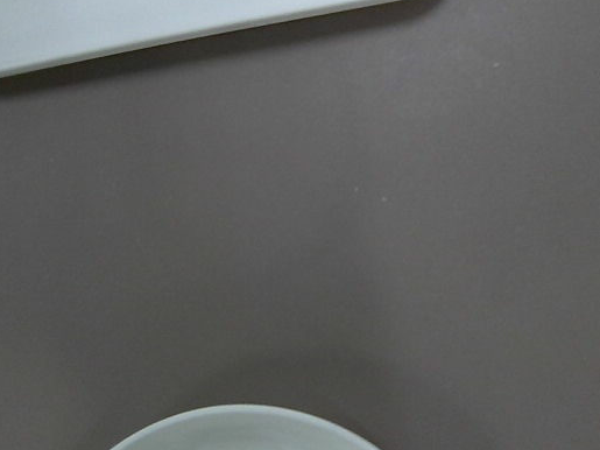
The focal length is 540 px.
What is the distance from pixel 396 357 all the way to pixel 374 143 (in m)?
0.105

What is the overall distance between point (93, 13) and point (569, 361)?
30.1cm

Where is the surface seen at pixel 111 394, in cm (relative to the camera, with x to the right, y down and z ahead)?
(-9.3, 8.3, 25.8)

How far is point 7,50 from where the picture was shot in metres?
0.298

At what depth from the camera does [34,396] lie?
0.260m

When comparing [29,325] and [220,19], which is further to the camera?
[220,19]

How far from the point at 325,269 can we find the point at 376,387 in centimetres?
6.0

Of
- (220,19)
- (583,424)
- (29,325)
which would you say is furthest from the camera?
(220,19)

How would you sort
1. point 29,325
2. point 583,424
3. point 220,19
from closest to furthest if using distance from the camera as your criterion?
1. point 583,424
2. point 29,325
3. point 220,19

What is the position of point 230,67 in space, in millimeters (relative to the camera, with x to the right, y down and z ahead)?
(-38, -84, 290)

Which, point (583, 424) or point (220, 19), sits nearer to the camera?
point (583, 424)

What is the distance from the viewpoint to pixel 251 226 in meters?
0.271

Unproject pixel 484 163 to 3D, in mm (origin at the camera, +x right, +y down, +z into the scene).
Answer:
(89, -30, 269)

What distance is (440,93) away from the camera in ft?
0.912

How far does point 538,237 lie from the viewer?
0.259 m

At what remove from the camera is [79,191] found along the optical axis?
11.09 inches

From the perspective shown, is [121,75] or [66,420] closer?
[66,420]

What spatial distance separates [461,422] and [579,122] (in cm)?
15.4

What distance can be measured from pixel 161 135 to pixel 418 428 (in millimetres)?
193

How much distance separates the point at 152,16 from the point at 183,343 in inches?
6.95

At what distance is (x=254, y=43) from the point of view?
29.2 cm

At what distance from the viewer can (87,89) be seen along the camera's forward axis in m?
0.294

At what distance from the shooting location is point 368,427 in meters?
0.246
